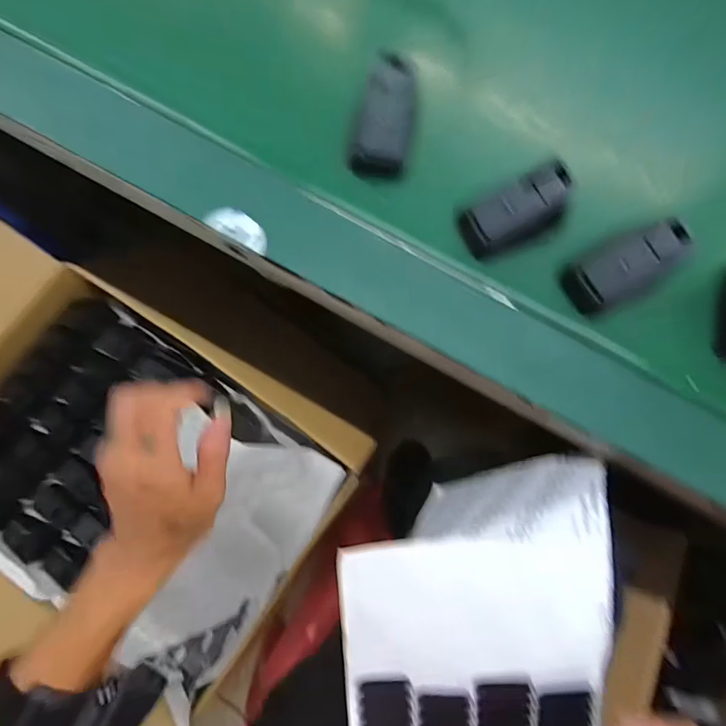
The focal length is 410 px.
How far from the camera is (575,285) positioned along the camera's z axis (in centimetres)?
27.3

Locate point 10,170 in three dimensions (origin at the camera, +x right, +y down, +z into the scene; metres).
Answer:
(-0.642, -0.351, 0.752)

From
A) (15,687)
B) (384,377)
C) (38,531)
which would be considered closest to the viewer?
(15,687)

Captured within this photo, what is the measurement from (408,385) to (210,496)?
52.3 cm

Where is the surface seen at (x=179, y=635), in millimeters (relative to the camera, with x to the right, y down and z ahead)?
(-244, 364, 551)

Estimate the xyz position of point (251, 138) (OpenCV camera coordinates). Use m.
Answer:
(-0.204, -0.412, 0.758)

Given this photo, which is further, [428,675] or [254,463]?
[254,463]

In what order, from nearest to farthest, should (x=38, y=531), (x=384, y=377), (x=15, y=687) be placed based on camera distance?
(x=15, y=687) < (x=38, y=531) < (x=384, y=377)

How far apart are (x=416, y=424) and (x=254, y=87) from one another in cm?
67.5

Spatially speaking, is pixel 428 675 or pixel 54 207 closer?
pixel 428 675

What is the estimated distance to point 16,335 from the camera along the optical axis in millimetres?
562

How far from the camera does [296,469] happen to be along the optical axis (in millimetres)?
591

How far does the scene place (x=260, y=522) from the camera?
1.934ft

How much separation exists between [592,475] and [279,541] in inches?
17.42

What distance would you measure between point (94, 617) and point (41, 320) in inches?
19.01

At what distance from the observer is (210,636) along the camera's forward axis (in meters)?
0.553

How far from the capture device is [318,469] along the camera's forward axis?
23.02 inches

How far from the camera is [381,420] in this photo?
78.2 centimetres

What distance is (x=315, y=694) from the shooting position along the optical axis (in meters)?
0.327

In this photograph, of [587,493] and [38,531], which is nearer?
[587,493]

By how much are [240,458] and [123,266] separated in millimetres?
582

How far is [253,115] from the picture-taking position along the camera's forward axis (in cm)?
74.7
